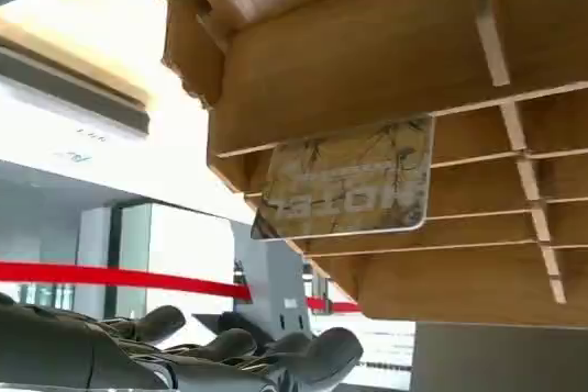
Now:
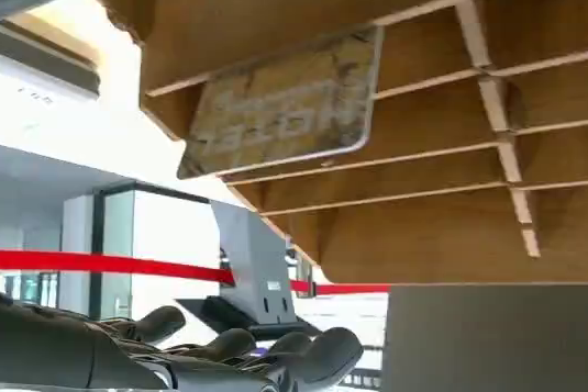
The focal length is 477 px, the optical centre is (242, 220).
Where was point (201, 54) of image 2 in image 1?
[268, 125]
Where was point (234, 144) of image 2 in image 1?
[304, 213]
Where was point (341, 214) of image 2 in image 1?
[378, 255]
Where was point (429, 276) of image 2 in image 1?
[460, 316]
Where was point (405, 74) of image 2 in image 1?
[451, 151]
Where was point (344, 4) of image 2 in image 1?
[401, 96]
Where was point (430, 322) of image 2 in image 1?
[456, 354]
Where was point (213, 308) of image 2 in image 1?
[229, 323]
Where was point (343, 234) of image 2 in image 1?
[379, 274]
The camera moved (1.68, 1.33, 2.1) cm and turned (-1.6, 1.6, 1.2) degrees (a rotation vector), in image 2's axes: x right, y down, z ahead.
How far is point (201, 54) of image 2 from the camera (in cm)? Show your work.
Match in image 1: (268, 125)
Lens distortion: small
Without the rotation = (268, 125) rotated by (1.6, -1.6, -1.2) degrees = (253, 111)
Parallax in y = 111 − 54 = 57 px
Pixels from centre = 111 − 220 = -109 px
Depth = (focal length × move down − pixels from centre × move ahead) ÷ parallax = (477 × 1.33 − (-109) × 2.1) ÷ 57 = (634.41 − (-228.9)) ÷ 57 = 863.31 ÷ 57 = 15.1 cm
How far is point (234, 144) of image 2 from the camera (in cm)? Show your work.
Match in image 1: (304, 213)
Lens distortion: small
Without the rotation = (304, 213) rotated by (1.6, -1.6, -1.2) degrees = (290, 199)
Parallax in x = 290 − 234 = 56 px
Pixels from centre = 290 − 242 = 48 px
Depth = (focal length × move right − pixels from centre × move ahead) ÷ parallax = (477 × 1.68 − 48 × 2.1) ÷ 56 = (801.36 − 100.8) ÷ 56 = 700.56 ÷ 56 = 12.5 cm
